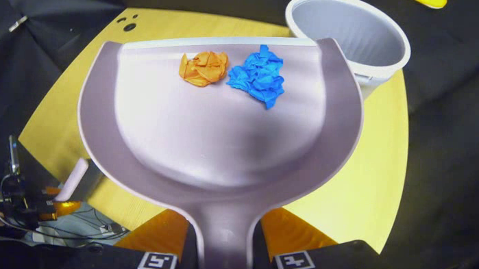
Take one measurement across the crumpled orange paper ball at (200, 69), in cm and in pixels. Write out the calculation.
True size ≈ 3.9 cm
Edges: (179, 69), (227, 69)
Size in the image = 227 - 179 = 48 px
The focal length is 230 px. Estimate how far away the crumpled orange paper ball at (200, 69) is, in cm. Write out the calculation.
Depth = focal length · true size / size in the image = 230 · 3.9 / 48 = 18.7 cm
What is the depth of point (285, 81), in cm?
17.3
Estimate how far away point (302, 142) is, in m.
0.16
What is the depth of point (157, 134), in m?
0.17
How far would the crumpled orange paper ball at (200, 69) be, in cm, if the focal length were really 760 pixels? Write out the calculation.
Depth = focal length · true size / size in the image = 760 · 3.9 / 48 = 61.8 cm
